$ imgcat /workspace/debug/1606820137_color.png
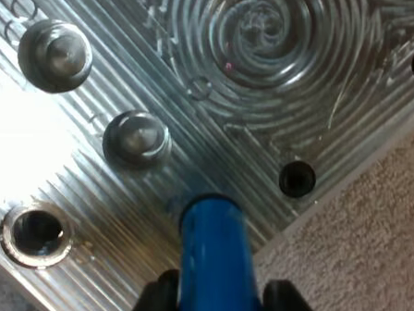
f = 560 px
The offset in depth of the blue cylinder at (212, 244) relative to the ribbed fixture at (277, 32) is -3.2cm.
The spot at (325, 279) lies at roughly 22.7cm from the camera.
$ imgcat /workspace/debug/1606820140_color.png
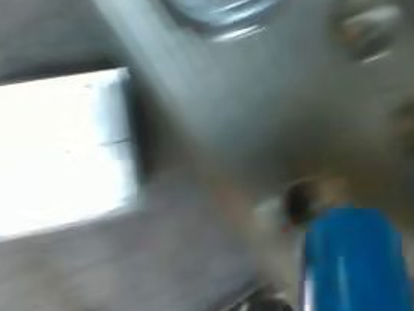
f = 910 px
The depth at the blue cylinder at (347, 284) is 12.1cm.
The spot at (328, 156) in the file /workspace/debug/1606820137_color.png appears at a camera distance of 15.8cm.
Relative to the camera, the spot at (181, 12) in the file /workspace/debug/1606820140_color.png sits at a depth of 22.3cm.
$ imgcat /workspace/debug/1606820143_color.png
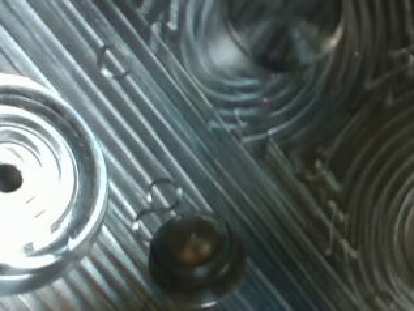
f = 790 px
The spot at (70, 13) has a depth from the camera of 14.6cm.
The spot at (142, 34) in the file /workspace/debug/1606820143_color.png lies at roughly 14.7cm from the camera.
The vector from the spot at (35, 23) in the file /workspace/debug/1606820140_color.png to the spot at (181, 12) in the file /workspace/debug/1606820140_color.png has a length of 6.9cm.
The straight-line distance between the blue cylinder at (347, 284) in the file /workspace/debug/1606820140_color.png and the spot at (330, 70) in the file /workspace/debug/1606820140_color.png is 11.1cm.
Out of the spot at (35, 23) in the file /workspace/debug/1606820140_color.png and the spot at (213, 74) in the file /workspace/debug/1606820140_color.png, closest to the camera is the spot at (213, 74) in the file /workspace/debug/1606820140_color.png.
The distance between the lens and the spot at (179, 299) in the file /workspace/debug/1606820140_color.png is 29.3cm.
